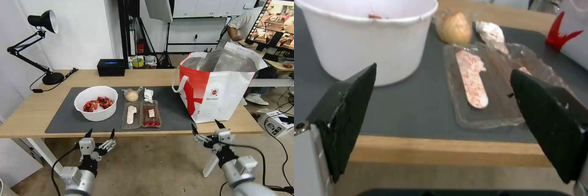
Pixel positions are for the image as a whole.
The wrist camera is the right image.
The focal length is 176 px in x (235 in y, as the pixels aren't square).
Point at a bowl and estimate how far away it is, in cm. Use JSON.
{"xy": [364, 25], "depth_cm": 22.4}
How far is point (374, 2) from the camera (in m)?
0.403
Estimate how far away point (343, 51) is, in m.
0.247
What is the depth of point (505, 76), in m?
0.370
